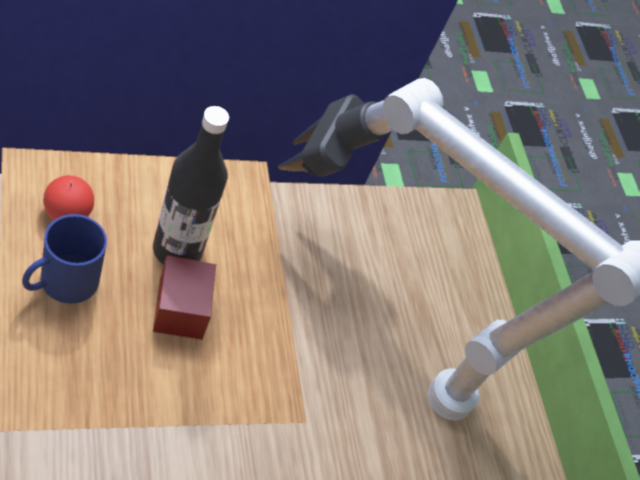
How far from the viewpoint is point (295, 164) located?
143.7cm

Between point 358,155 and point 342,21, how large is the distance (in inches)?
16.30

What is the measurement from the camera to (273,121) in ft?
6.78

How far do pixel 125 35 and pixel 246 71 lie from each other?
0.25m

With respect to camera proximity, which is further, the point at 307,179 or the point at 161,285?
the point at 307,179

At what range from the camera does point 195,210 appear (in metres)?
1.37

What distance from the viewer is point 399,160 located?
2.60 metres

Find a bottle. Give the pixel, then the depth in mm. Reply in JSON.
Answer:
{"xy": [193, 193], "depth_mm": 1341}

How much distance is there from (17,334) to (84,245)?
0.15m

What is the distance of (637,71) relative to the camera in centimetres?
307.8

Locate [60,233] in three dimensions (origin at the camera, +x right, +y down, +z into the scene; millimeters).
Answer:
(-357, -9, 1393)

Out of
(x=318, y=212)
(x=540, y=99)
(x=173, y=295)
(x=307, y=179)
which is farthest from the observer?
(x=540, y=99)

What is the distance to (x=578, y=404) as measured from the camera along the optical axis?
144.0 cm

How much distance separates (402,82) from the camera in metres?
2.03

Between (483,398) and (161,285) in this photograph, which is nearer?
(161,285)

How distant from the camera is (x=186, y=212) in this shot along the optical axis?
1.38 metres

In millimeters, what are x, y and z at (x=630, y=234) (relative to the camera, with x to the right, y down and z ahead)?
(818, -14, 2673)

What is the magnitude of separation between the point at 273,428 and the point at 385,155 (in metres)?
1.32
